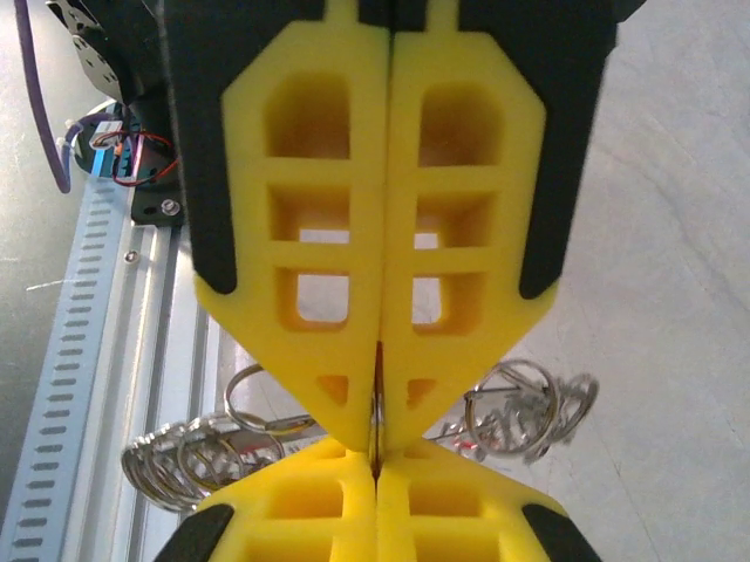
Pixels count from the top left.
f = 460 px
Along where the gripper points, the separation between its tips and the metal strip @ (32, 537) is 11.5 cm.
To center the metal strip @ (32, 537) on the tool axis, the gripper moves 21.1 cm left and 19.5 cm down.
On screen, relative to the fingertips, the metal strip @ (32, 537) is lower.
